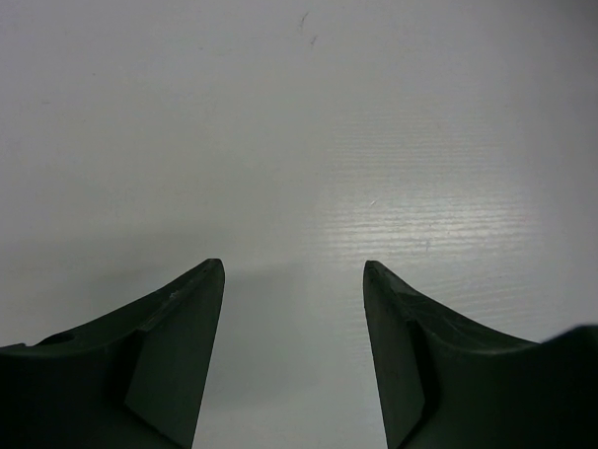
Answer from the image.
Measured from the camera, the surface at (292, 283) is 24.4 centimeters away.
The camera sees the surface at (492, 216) at a depth of 25.7 centimeters.
From where the picture was taken, the surface at (329, 241) is about 24.8 centimeters away.
